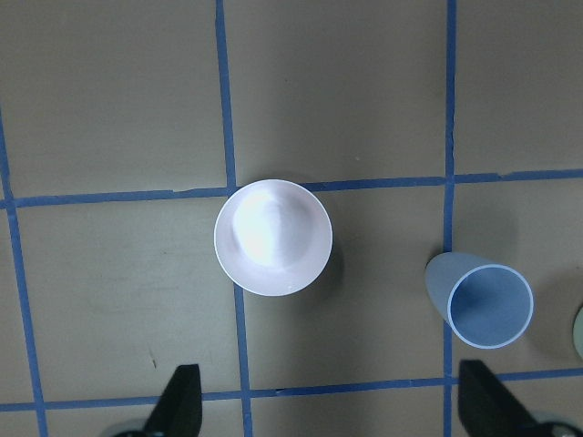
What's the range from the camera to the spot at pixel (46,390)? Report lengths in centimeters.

Approximately 48.8cm

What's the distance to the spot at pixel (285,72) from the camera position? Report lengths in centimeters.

Approximately 44.5cm

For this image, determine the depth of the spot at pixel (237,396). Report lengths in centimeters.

Approximately 49.7cm

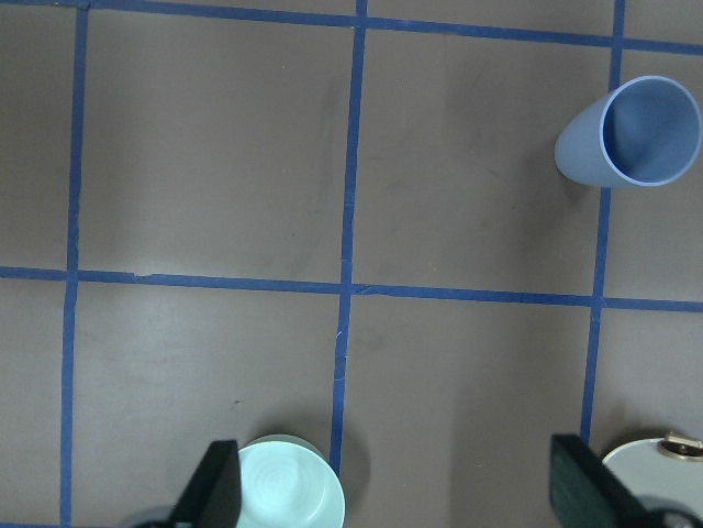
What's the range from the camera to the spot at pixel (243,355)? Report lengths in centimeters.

Approximately 46.8cm

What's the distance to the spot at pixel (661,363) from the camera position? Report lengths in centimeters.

Approximately 48.7cm

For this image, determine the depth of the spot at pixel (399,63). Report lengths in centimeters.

Approximately 45.7cm

